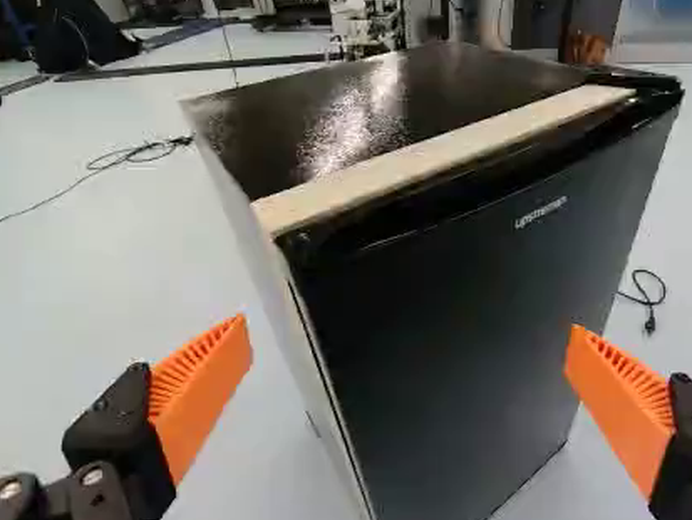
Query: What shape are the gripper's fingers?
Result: Tapered wedges with ribs
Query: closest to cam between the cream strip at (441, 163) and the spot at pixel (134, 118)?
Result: the cream strip at (441, 163)
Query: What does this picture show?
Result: A gripper with two orange fingers is in front of a black-fronted mini fridge standing on a pale floor.
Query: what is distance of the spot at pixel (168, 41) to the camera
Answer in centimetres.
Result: 533.9cm
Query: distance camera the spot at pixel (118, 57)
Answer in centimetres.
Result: 470.4cm
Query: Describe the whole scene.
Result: A small fridge with a dark front and a shiny dark top stands on a pale floor, with a gripper's orange fingers reaching in from both sides at the bottom. Thin black cords lie on the floor to the left and right of it. Various pieces of equipment and a dark, bulky item can be seen in the background.
